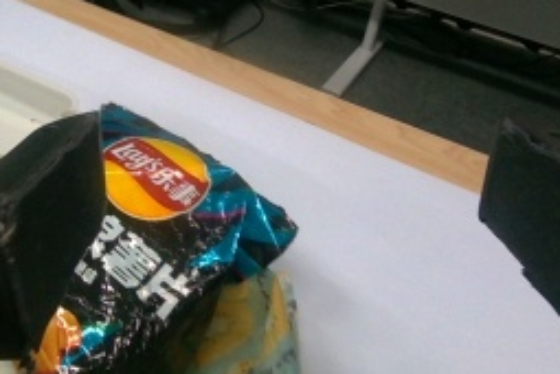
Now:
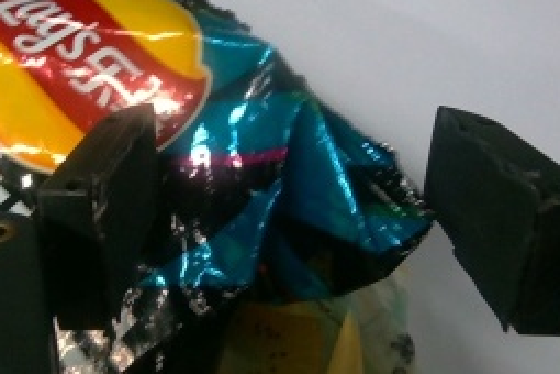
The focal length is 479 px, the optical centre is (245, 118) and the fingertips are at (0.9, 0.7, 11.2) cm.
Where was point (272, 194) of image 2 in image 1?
[237, 230]
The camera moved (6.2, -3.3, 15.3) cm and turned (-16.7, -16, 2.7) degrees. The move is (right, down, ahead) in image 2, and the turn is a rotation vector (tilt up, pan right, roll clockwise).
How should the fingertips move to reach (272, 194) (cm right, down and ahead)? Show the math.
Match in image 1: (237, 230)
Lens distortion: small
Without the rotation = (237, 230) rotated by (16.7, 16, -2.7) degrees = (375, 86)
Parallax in y = 86 - 194 = -108 px
Pixels from centre = 86 - 118 = -32 px
Depth = (focal length * move down - pixels from centre * move ahead) / parallax = (479 * (-3.3) - (-32) * 15.3) / (-108) = (-1580.7 - (-489.6)) / (-108) = -1091.1 / (-108) = 10.1 cm
Right of the camera = (x - centre x) * depth / focal length = (272 - 245) * 10.1 / 479 = 0.6 cm
Down from the camera = (y - centre y) * depth / focal length = (194 - 118) * 10.1 / 479 = 1.6 cm
Offset = (right, down, depth) - fingertips = (0.6, 1.6, 10.1) - (0.9, 0.7, 11.2) = (-0.3, 0.9, -1.1) cm
If I closed now, would that point be between the fingertips? yes
